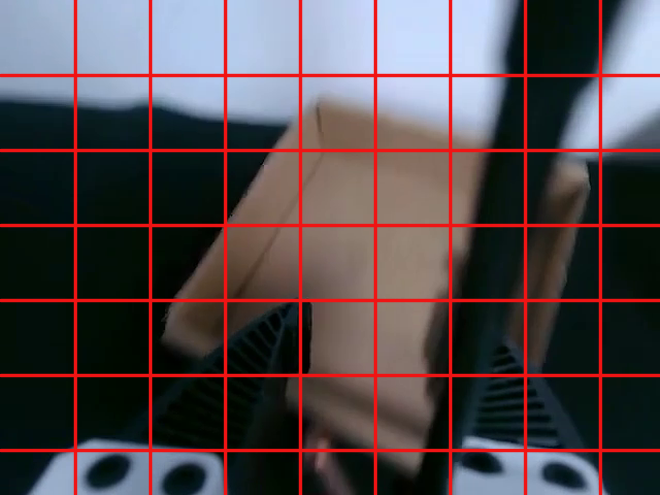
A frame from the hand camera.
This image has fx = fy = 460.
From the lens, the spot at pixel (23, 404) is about 24.2 cm away.
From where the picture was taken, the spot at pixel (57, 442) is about 23.0 cm away.
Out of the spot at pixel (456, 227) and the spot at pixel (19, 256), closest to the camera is the spot at pixel (456, 227).
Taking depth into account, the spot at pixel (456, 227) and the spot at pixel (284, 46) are 13.7 cm apart.
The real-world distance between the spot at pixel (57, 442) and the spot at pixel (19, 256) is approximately 13.1 cm.
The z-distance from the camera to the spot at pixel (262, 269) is 25.5 cm.
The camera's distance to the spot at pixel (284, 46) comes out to 25.8 cm.
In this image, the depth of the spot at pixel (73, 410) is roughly 23.7 cm.
